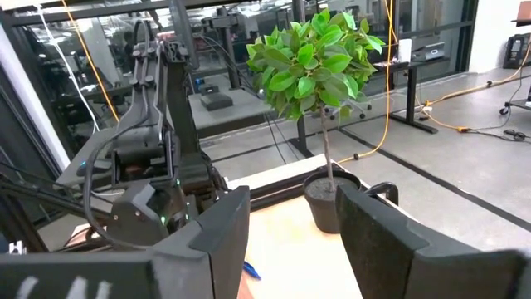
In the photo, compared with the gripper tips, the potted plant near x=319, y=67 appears higher.
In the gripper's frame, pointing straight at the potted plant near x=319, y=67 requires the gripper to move up.
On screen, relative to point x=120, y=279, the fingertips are higher.
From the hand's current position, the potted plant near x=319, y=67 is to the right.
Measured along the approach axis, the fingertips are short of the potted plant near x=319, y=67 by 30.9 centimetres.
